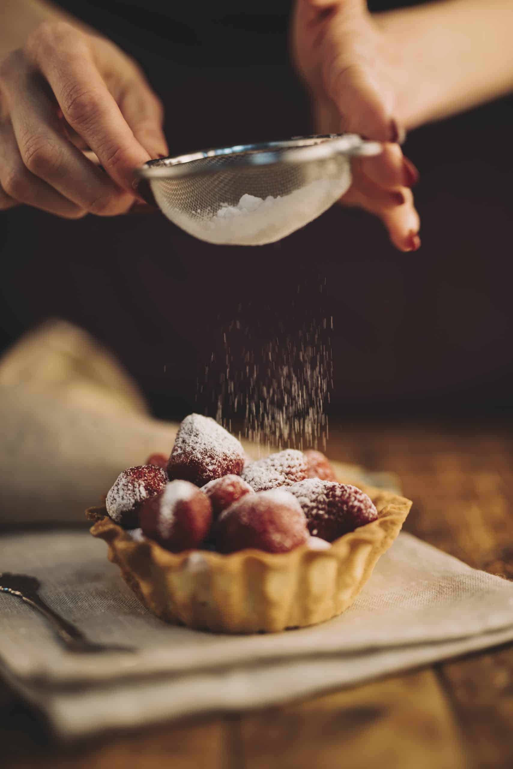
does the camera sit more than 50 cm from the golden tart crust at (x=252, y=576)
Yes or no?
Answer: No
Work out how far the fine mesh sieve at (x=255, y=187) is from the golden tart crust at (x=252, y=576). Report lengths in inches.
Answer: 5.7
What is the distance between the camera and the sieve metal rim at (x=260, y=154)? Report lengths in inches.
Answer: 13.7
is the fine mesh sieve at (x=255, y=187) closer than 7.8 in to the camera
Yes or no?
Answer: No
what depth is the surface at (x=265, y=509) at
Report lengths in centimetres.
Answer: 32.5
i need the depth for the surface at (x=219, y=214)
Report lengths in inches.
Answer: 14.9
